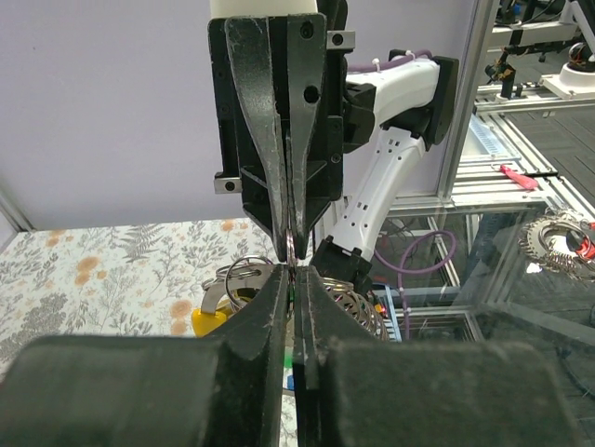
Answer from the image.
Order the spot at (143,169) and the spot at (507,53) by distance to the camera: which is closest? Answer in a sentence.
Of the spot at (143,169) and the spot at (507,53), the camera is closer to the spot at (143,169).
How much larger is the depth of the spot at (134,252) than that of the spot at (433,81)? Answer in a sentence.
The extra depth of the spot at (134,252) over the spot at (433,81) is 301 millimetres.
So how far away from us is the spot at (155,311) in this picture? Answer in a sentence.
The spot at (155,311) lies at roughly 651 millimetres from the camera.
